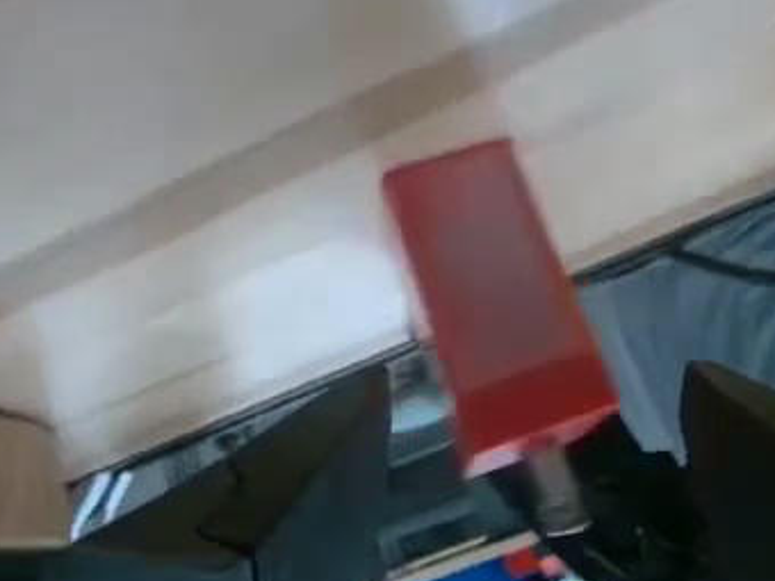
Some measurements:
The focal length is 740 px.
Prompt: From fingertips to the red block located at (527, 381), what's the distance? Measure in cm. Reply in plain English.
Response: The red block located at (527, 381) sits 1.7 cm from the gripper's fingertips.

